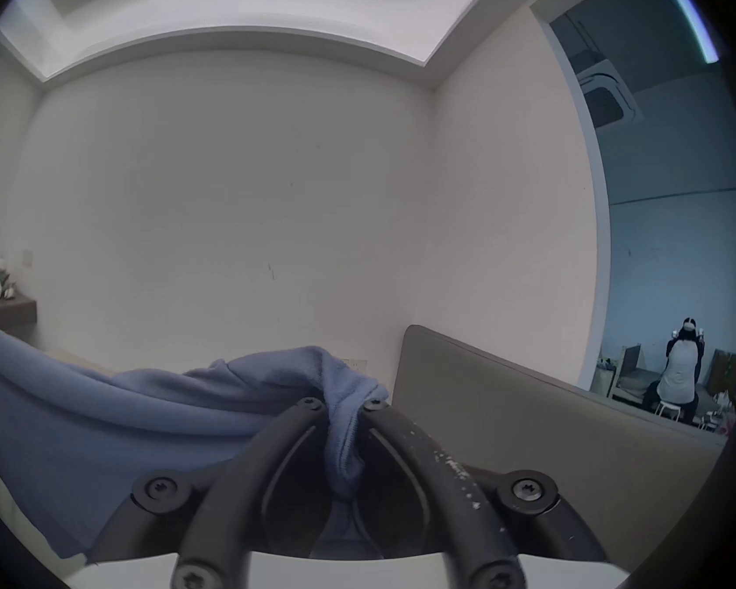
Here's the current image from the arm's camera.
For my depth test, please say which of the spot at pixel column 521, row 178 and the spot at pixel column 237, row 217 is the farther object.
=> the spot at pixel column 237, row 217
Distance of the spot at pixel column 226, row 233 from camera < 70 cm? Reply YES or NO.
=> NO
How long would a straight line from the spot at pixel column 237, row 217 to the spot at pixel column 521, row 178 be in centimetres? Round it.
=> 107 cm
